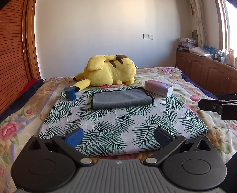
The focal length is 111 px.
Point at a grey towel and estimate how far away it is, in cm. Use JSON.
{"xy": [120, 98], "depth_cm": 54.3}
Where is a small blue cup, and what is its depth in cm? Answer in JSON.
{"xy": [70, 93], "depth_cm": 53.4}
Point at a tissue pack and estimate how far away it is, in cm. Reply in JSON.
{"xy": [159, 88], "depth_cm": 57.8}
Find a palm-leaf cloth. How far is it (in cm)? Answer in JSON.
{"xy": [118, 123], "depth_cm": 40.0}
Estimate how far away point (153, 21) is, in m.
1.41
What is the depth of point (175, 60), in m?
1.77
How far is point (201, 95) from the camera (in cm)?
62.6
